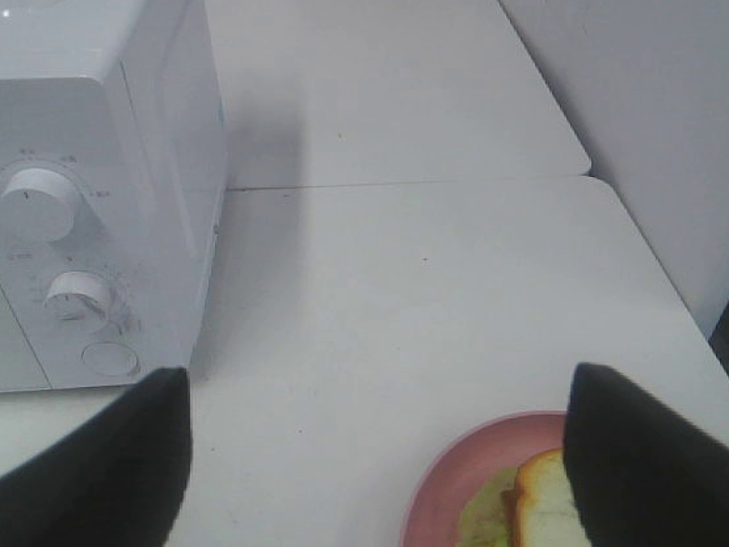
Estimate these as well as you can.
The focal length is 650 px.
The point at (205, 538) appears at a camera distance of 41.0 centimetres.
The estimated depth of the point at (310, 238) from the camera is 61.0 centimetres.
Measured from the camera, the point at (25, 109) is 32.1 centimetres away.
